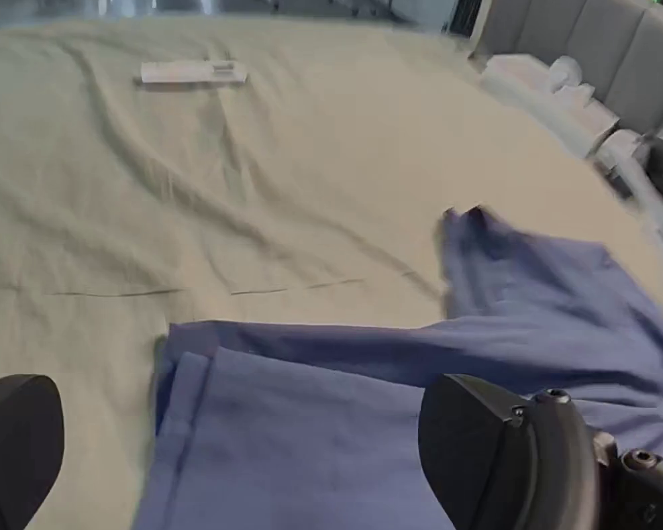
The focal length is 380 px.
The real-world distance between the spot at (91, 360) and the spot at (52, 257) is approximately ten centimetres.
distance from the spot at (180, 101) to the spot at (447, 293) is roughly thirty-eight centimetres
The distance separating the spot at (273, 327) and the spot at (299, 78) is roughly forty-four centimetres.
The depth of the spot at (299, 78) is fifty-five centimetres.
